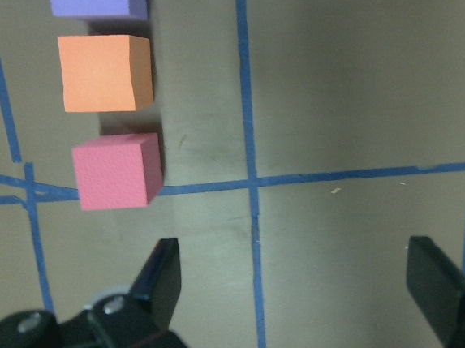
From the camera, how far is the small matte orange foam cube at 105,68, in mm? 311 mm.
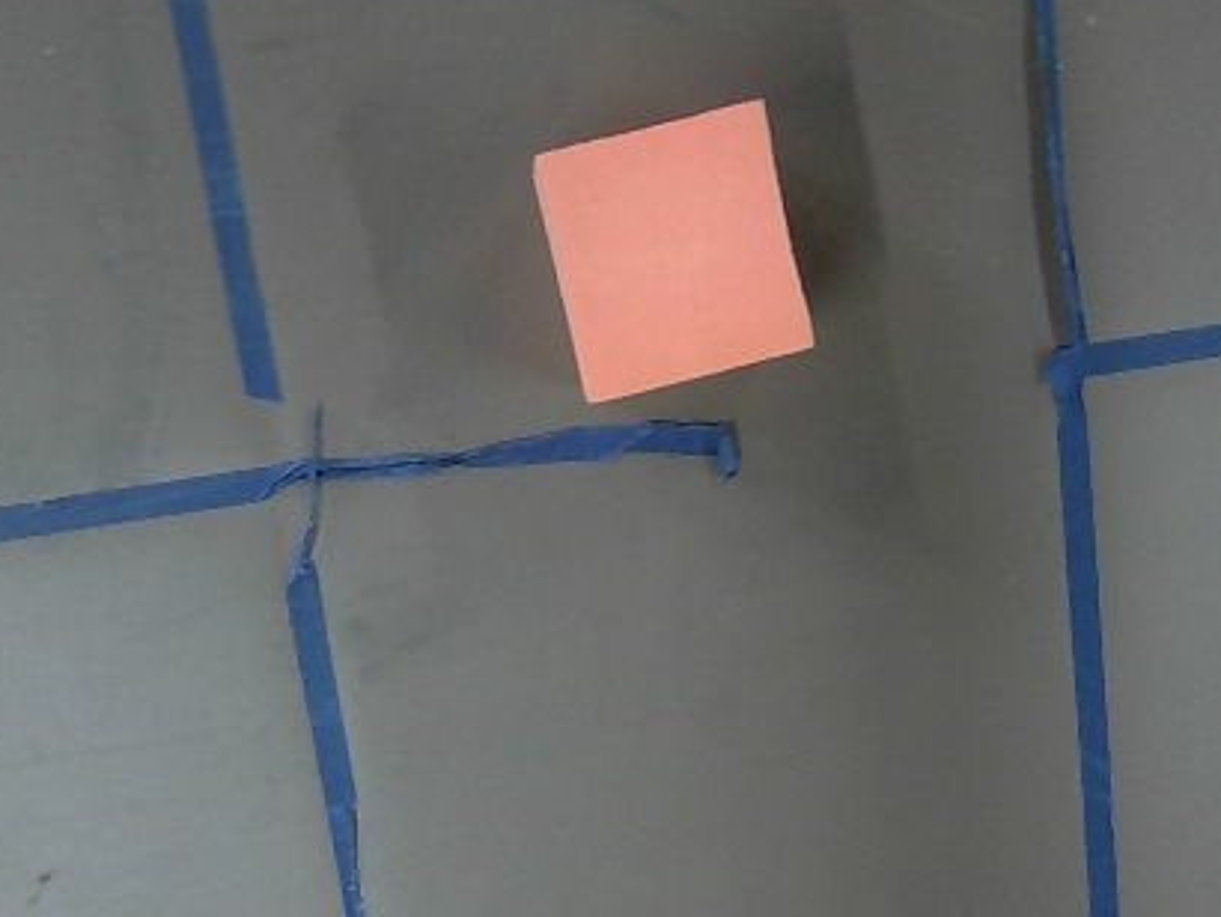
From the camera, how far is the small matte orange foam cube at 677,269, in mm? 344 mm.
